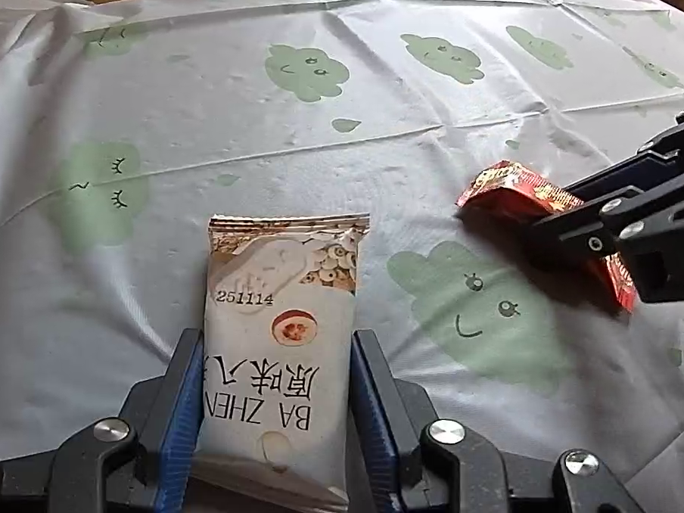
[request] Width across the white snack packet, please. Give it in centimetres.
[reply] I'd say 3 cm.
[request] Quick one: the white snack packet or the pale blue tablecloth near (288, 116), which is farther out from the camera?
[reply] I'd go with the pale blue tablecloth.
